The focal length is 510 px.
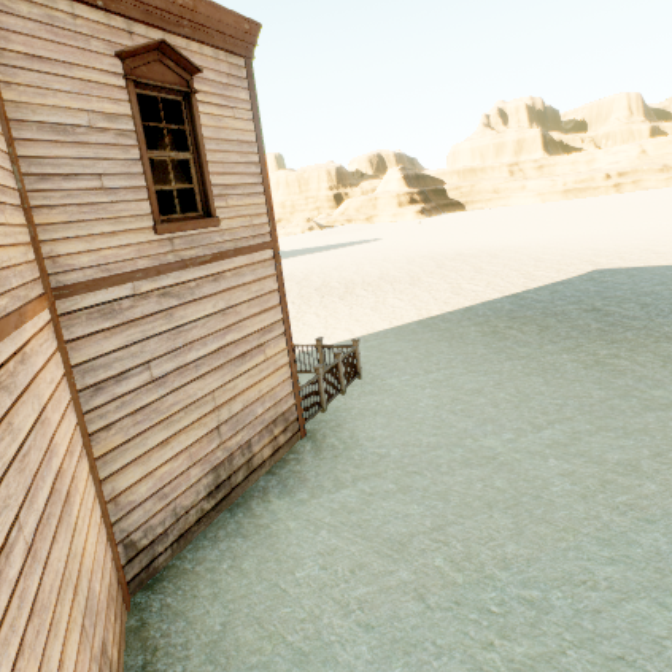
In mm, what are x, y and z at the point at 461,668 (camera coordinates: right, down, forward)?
(1119, 2992, 4657)

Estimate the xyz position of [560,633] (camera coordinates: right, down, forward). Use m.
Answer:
(2.10, 2.80, 4.92)

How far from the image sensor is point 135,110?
19.5 feet

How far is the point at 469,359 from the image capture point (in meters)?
13.0

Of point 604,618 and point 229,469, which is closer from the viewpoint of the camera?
point 604,618

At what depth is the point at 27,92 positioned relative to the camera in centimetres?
478

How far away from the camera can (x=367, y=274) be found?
3050 cm

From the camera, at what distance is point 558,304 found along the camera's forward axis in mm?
17502

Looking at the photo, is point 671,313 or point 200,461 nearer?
point 200,461

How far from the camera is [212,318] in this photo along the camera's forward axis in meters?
7.26

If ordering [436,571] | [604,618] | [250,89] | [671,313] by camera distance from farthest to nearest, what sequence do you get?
1. [671,313]
2. [250,89]
3. [436,571]
4. [604,618]

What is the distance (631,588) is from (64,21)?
8.26 metres

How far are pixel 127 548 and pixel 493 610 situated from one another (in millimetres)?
4104

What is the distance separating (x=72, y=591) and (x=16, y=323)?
2.07 meters

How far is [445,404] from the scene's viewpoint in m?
10.4

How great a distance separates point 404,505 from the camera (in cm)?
717

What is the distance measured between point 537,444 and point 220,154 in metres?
6.76

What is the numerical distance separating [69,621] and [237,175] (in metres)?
6.22

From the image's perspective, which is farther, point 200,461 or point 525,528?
point 200,461

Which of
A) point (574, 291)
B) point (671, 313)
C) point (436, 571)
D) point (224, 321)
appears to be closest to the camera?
point (436, 571)

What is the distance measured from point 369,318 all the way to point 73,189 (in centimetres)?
1420

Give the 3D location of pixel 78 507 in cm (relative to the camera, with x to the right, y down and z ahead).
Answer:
(-233, 154, 449)

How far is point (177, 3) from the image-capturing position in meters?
6.42
